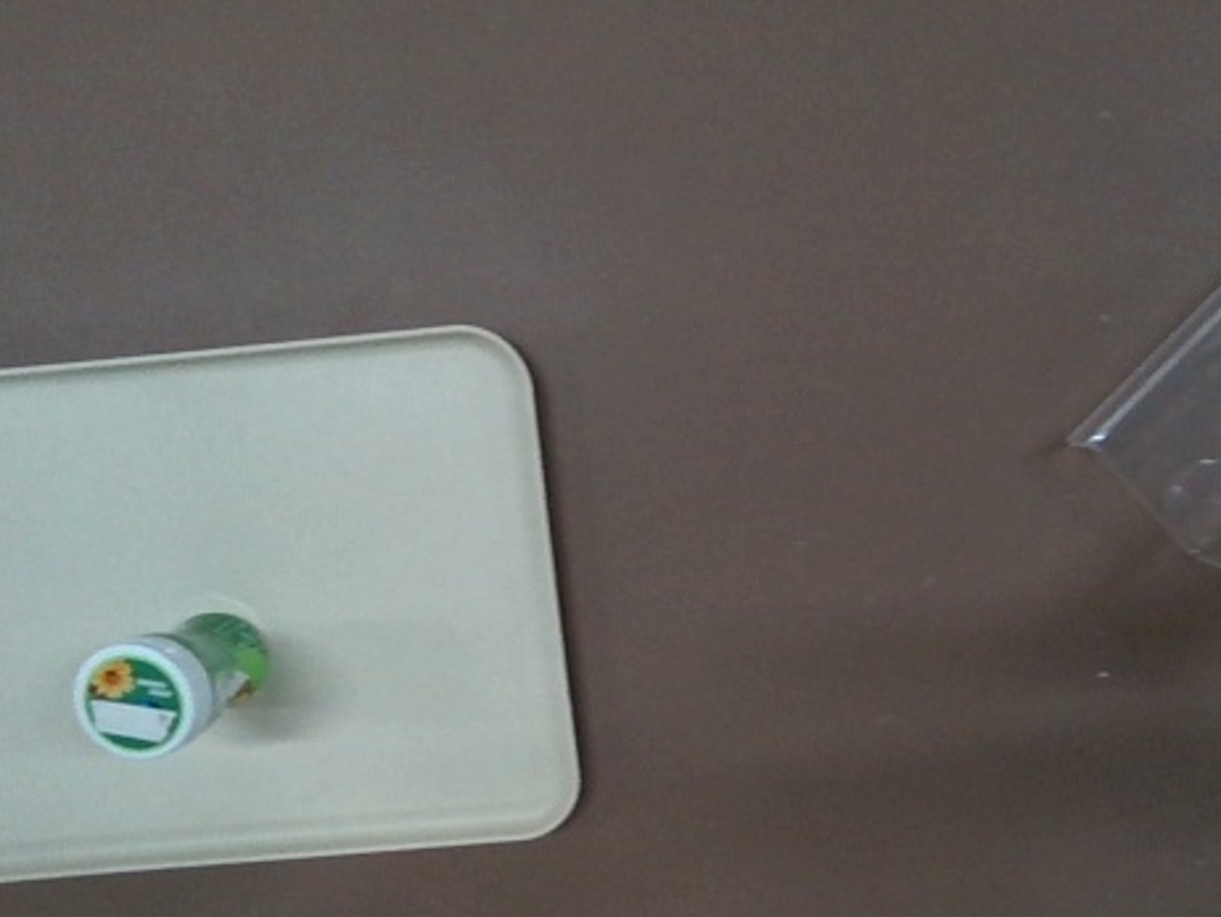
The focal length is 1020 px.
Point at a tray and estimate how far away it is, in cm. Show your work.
Pixel: (387, 503)
Opposite edges: (180, 354), (228, 861)
Size in pixels = √((228 − 180)² + (861 − 354)²) = 509 px
Actual size ≈ 27.2 cm
Depth = focal length × actual size ÷ size in pixels = 1020 × 27.2 ÷ 509 = 54.5 cm
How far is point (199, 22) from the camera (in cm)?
48.0
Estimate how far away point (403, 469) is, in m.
0.52
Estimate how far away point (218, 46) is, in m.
0.48
